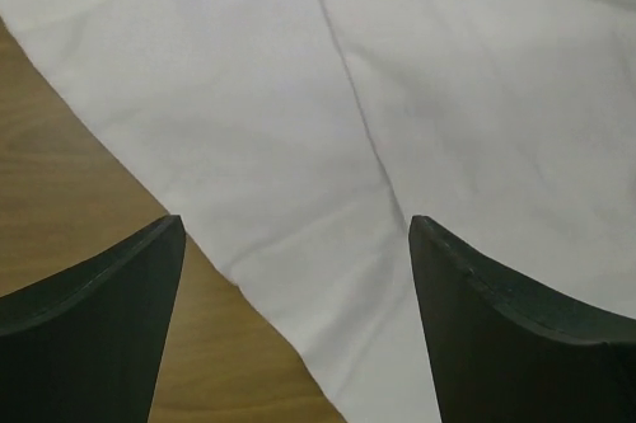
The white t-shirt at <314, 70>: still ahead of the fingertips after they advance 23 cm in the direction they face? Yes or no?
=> No.
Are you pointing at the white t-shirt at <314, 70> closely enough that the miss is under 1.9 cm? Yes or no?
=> No.
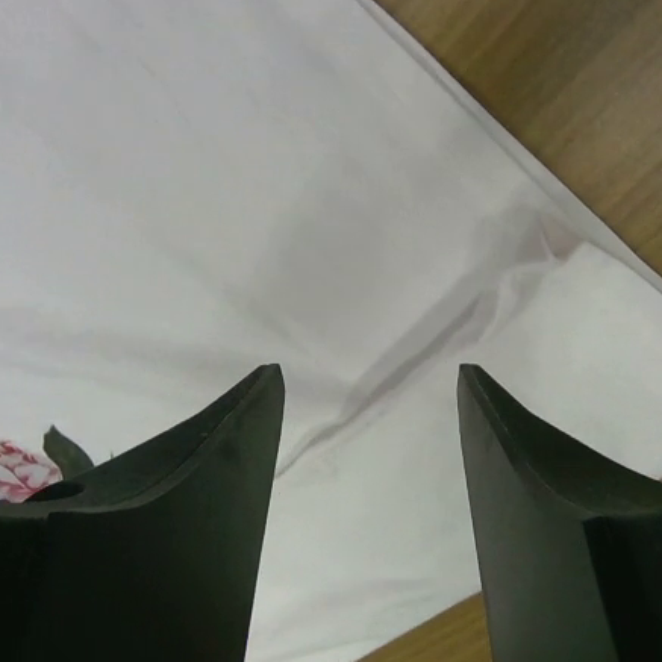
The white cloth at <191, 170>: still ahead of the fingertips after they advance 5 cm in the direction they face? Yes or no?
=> Yes.
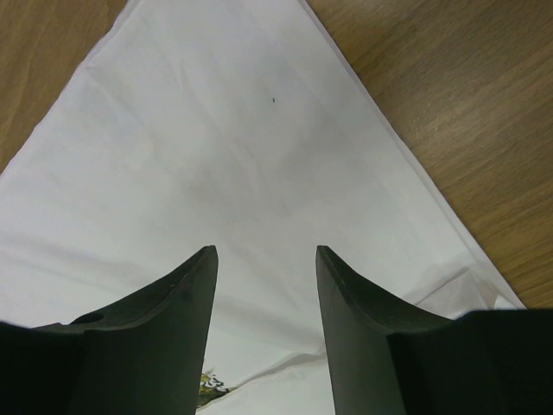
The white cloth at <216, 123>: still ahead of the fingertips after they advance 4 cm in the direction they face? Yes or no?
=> Yes.
